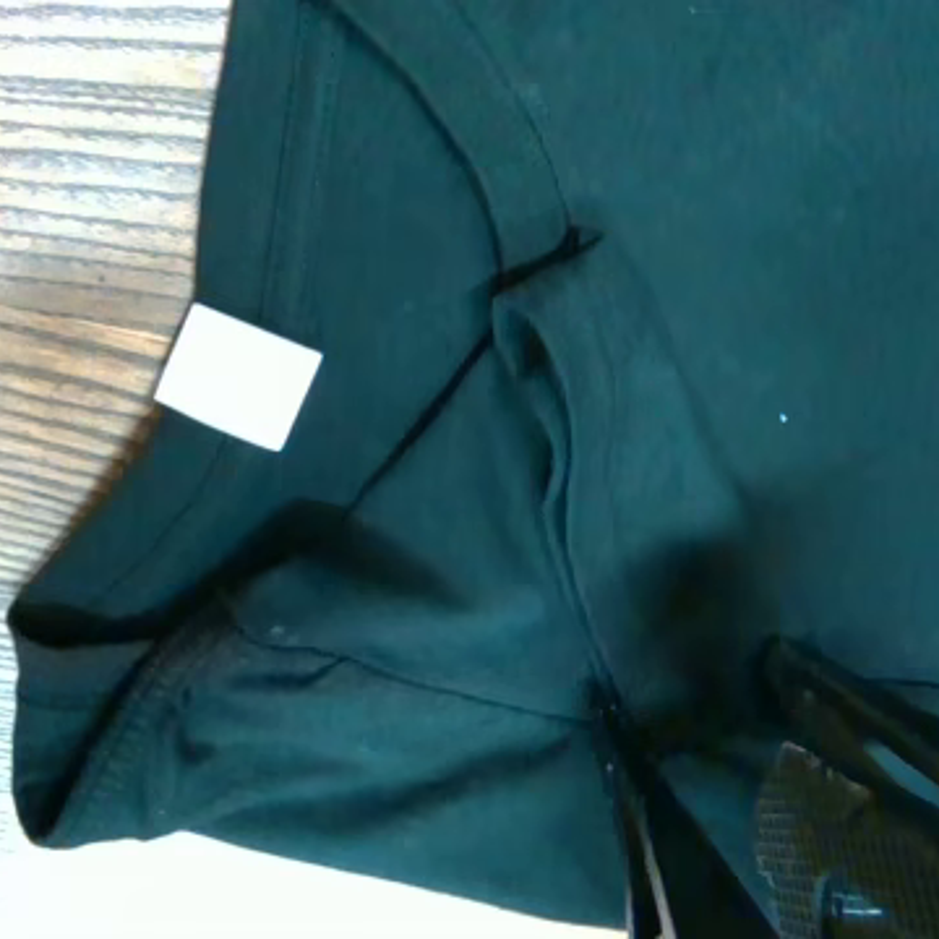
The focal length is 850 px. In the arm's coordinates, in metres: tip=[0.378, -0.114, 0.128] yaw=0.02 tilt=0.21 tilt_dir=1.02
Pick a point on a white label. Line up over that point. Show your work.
White label: at (238, 374)
Where the gripper would land: (305, 456)
Error right in the picture: about -0.017 m
Error up in the picture: about 0.022 m
Picture right, in the arm's axes = (cos(yaw), sin(yaw)) = (cos(0.02), sin(0.02)) = (1.000, 0.020)
Picture up, in the arm's axes = (-sin(yaw), cos(yaw)) = (-0.020, 1.000)
Move = error right * picture right + error up * picture up = -0.017 * (1.000, 0.020) + 0.022 * (-0.020, 1.000) = (-0.017, 0.022) m
Target = tip + move = (0.378, -0.114) + (-0.017, 0.022) = (0.361, -0.092) m
Distance to move = sqrt((-0.017)^2 + 0.022^2) = 0.028 m
Lined up already (within 0.02 m)? 0.028 >= 0.02, so no
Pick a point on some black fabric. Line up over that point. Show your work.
Black fabric: at (723, 264)
Where the gripper would land: (305, 456)
Error right in the picture: about 0.110 m
Error up in the picture: about 0.051 m
Picture right, in the arm's axes = (cos(yaw), sin(yaw)) = (cos(0.02), sin(0.02)) = (1.000, 0.020)
Picture up, in the arm's axes = (-sin(yaw), cos(yaw)) = (-0.020, 1.000)
Move = error right * picture right + error up * picture up = 0.110 * (1.000, 0.020) + 0.051 * (-0.020, 1.000) = (0.109, 0.053) m
Target = tip + move = (0.378, -0.114) + (0.109, 0.053) = (0.487, -0.061) m
Distance to move = sqrt(0.109^2 + 0.053^2) = 0.121 m
Lined up already (within 0.02 m)? 0.121 >= 0.02, so no
